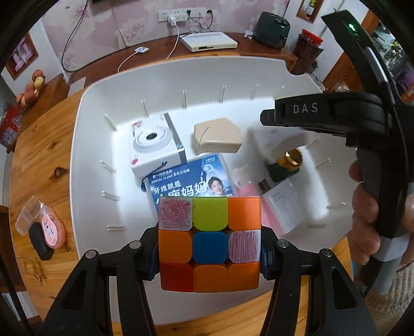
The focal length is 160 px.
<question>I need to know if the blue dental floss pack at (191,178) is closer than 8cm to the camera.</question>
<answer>No</answer>
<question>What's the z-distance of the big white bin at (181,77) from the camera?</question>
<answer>I'd estimate 17.4cm.</answer>
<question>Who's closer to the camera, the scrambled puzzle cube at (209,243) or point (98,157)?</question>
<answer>That would be the scrambled puzzle cube at (209,243).</answer>
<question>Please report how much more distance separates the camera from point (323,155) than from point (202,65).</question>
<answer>Just about 3.3cm.</answer>
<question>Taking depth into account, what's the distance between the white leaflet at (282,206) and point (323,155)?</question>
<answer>About 12.0cm apart.</answer>
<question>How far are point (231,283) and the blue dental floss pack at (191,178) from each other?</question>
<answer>It comes to 10.8cm.</answer>
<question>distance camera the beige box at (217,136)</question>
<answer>18.8cm from the camera.</answer>
